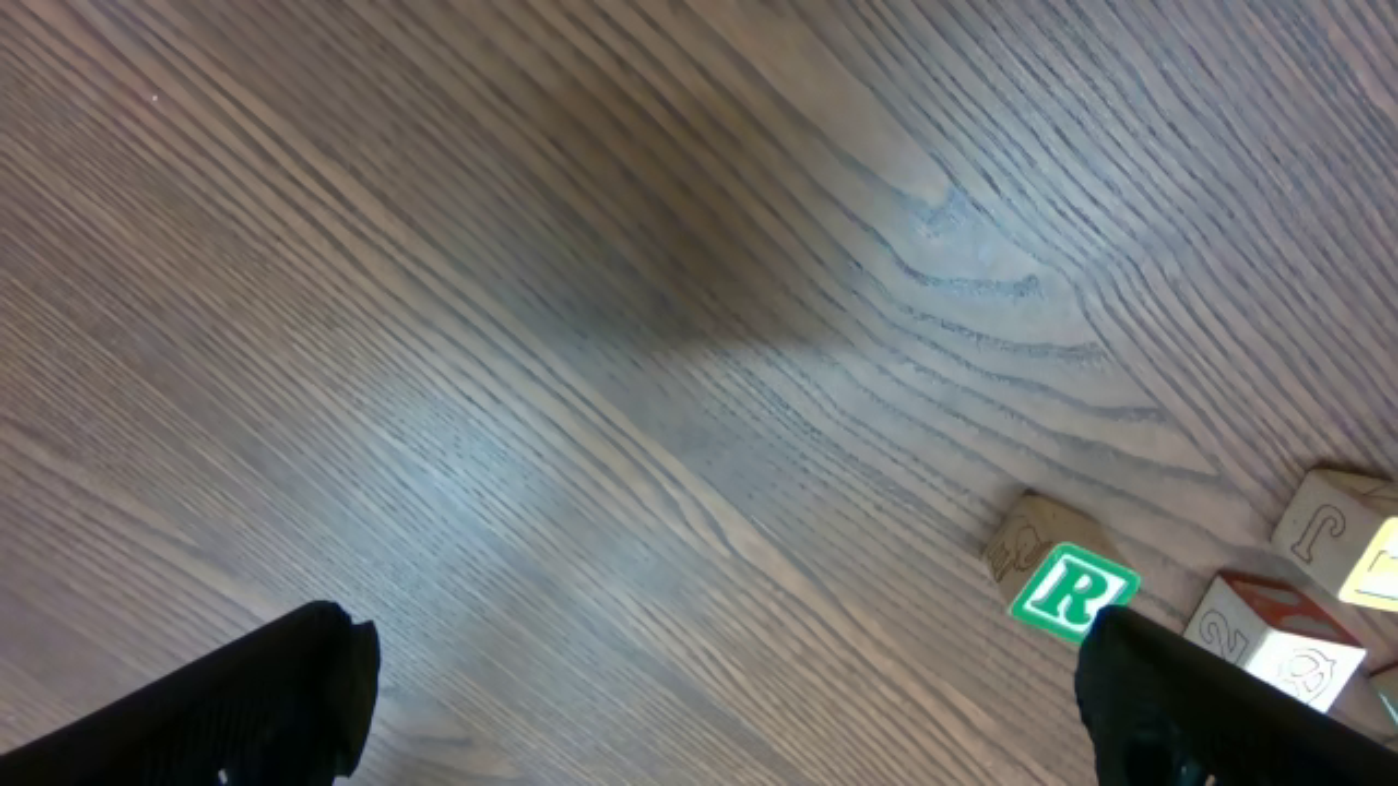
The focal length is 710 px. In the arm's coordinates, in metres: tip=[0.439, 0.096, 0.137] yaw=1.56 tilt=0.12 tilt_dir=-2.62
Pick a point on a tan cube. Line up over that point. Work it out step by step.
Tan cube: at (1337, 531)
Where the gripper would land: (725, 348)
Gap right in the image ~ 0.185 m
Gap up in the image ~ -0.044 m
Image right, in the arm's axes = (cos(yaw), sin(yaw)) = (cos(1.56), sin(1.56)) = (0.011, 1.000)
Image up, in the arm's axes = (-sin(yaw), cos(yaw)) = (-1.000, 0.011)
Move = gap right * image right + gap up * image up = 0.185 * (0.011, 1.000) + (-0.044) * (-1.000, 0.011) = (0.046, 0.185) m
Target = tip + move = (0.439, 0.096) + (0.046, 0.185) = (0.485, 0.281) m
Length of the move = sqrt(0.046**2 + 0.185**2) = 0.191 m
Lined up before the move (within 0.02 m)? 0.191 >= 0.02, so no
